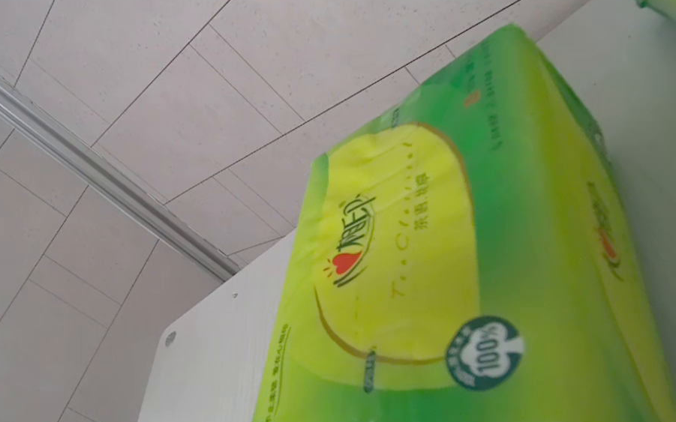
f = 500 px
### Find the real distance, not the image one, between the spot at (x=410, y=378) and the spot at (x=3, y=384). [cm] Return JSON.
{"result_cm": 67.6}

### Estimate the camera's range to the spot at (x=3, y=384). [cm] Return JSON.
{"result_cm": 58.9}

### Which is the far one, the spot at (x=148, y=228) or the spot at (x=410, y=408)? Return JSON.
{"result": "spot at (x=148, y=228)"}

